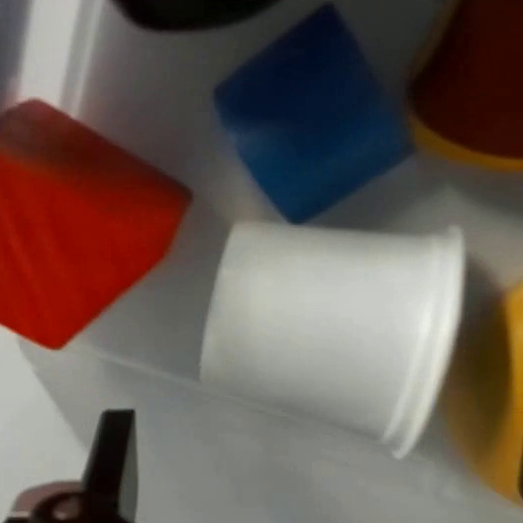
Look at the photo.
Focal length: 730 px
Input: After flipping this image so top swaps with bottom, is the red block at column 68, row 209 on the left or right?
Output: left
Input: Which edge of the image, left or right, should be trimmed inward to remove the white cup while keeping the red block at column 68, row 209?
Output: right
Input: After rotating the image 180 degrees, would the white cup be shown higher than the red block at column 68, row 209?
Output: yes
